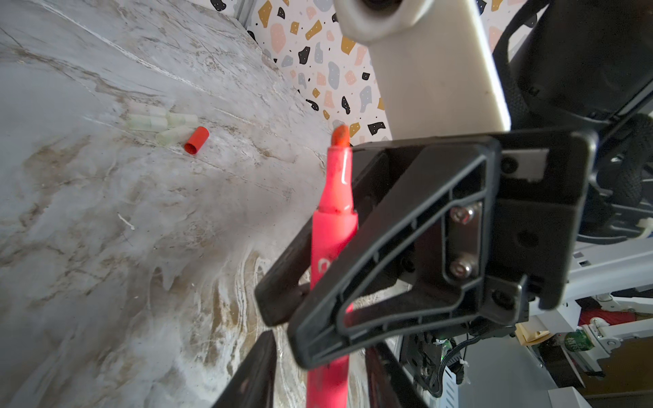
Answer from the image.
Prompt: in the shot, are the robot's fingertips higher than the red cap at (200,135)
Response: no

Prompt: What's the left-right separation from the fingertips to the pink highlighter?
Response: 5 millimeters right

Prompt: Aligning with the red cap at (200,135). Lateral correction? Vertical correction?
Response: 150 millimeters left and 41 millimeters up

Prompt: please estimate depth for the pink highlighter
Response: 79 millimeters

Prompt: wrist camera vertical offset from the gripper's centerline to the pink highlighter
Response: 51 millimeters up

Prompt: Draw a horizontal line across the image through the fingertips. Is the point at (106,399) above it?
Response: no

